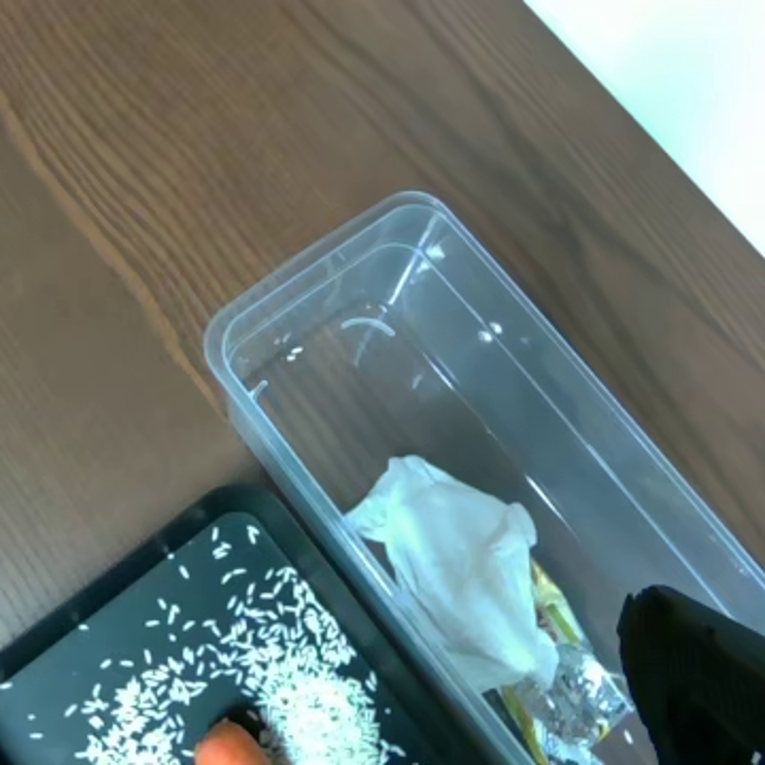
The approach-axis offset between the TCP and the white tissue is 20.5 centimetres.
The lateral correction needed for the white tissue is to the right.
